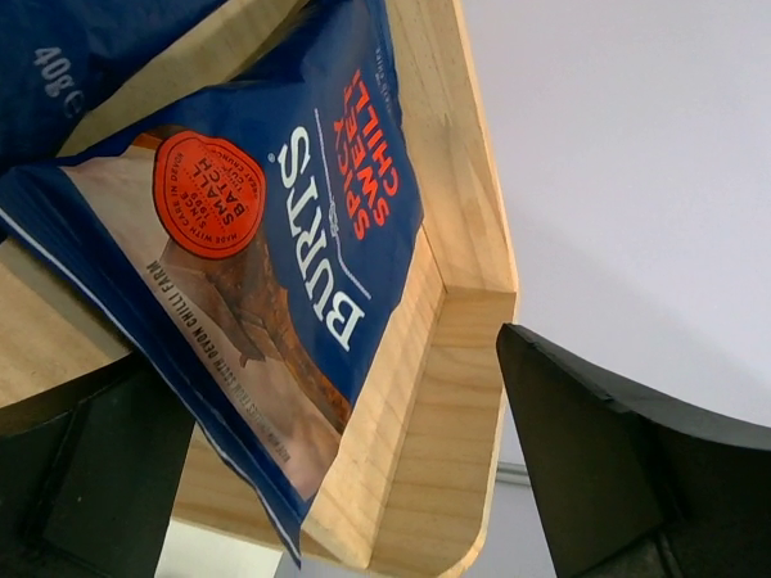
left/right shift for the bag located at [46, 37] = 5.6 cm to the left
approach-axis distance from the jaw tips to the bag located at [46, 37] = 1.0 cm
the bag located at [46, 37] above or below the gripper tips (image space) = above
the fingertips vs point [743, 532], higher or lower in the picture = higher
